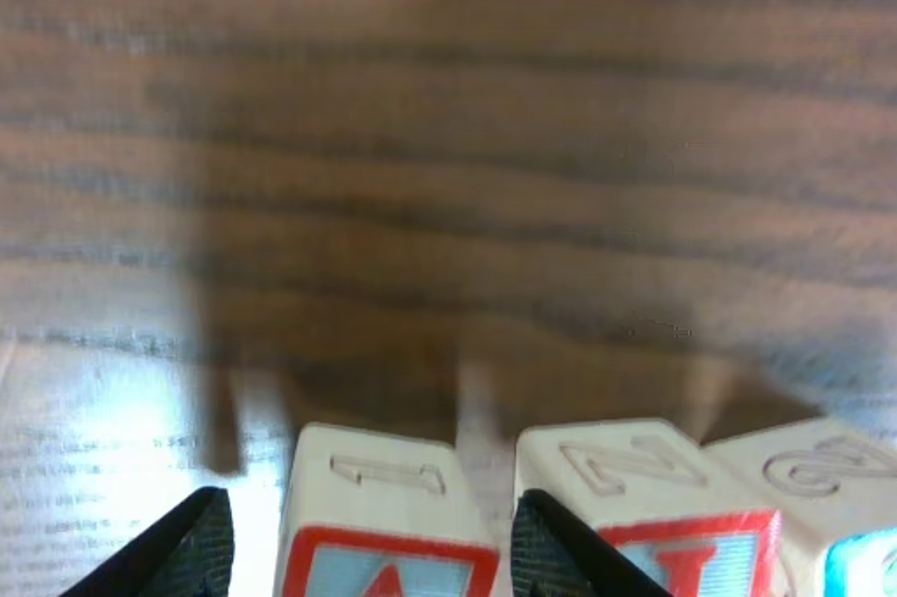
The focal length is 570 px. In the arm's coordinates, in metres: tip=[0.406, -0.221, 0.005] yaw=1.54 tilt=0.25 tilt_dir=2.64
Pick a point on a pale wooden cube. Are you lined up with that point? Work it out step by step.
Pale wooden cube: pixel (845, 485)
Spot straight below the gripper: (361, 519)
Offset right in the image ≈ 0.079 m
Offset up in the image ≈ 0.007 m
Image right, in the arm's axes = (cos(yaw), sin(yaw)) = (cos(1.54), sin(1.54)) = (0.031, 1.000)
Image up, in the arm's axes = (-sin(yaw), cos(yaw)) = (-1.000, 0.031)
Move = offset right × image right + offset up × image up = 0.079 × (0.031, 1.000) + 0.007 × (-1.000, 0.031) = (-0.005, 0.079) m
Goal = tip + move = (0.406, -0.221) + (-0.005, 0.079) = (0.401, -0.142) m
Distance to move = √((-0.005)² + 0.079²) = 0.079 m
Lined up (within 0.02 m)? 0.079 ≥ 0.02, so no
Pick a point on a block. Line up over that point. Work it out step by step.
Block: pixel (622, 471)
Spot straight below the gripper: (361, 519)
Offset right in the image ≈ 0.042 m
Offset up in the image ≈ 0.010 m
Image right, in the arm's axes = (cos(yaw), sin(yaw)) = (cos(1.54), sin(1.54)) = (0.031, 1.000)
Image up, in the arm's axes = (-sin(yaw), cos(yaw)) = (-1.000, 0.031)
Move = offset right × image right + offset up × image up = 0.042 × (0.031, 1.000) + 0.010 × (-1.000, 0.031) = (-0.009, 0.042) m
Goal = tip + move = (0.406, -0.221) + (-0.009, 0.042) = (0.397, -0.179) m
Distance to move = √((-0.009)² + 0.042²) = 0.043 m
Lined up before moving (within 0.02 m)? 0.043 ≥ 0.02, so no
